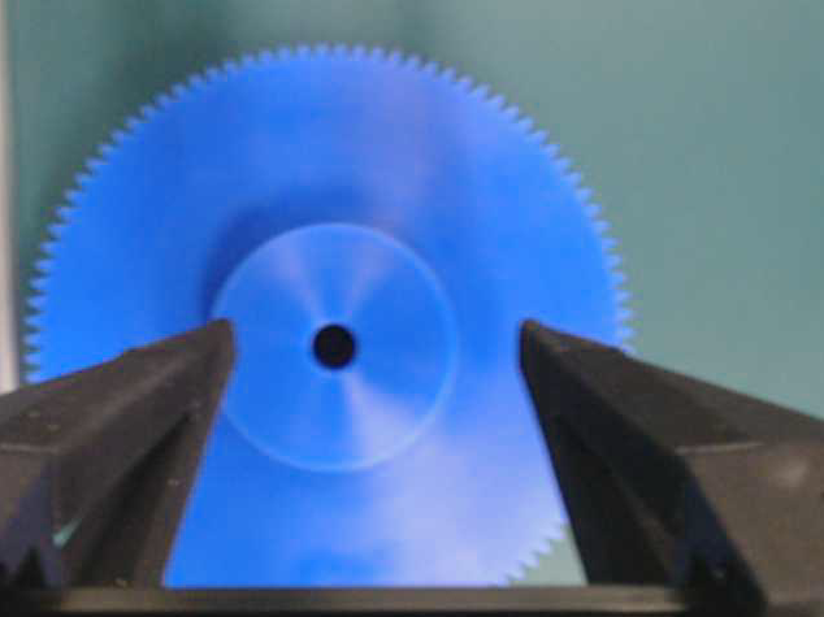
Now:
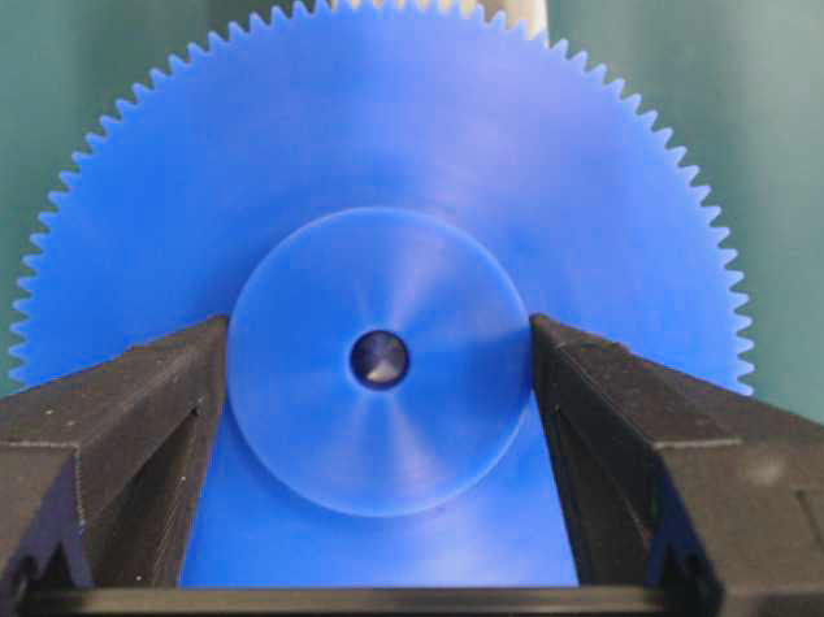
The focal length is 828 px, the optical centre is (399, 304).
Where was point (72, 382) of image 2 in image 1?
on the gripper
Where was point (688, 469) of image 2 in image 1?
on the gripper
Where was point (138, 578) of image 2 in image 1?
moved
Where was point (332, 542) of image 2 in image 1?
out of view
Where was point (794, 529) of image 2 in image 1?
on the gripper
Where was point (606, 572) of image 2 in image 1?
on the gripper
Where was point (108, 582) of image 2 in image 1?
on the gripper
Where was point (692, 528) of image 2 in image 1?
on the gripper
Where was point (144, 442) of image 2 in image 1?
on the gripper
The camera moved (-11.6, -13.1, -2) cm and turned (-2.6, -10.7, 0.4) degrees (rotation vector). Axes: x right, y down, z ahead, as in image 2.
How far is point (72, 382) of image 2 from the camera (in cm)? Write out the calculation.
Match in image 1: it moves with the camera, so can't triangulate
Estimated depth ~ 11.3 cm
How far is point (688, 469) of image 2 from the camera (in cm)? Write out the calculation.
Match in image 1: it moves with the camera, so can't triangulate
Estimated depth ~ 8.5 cm
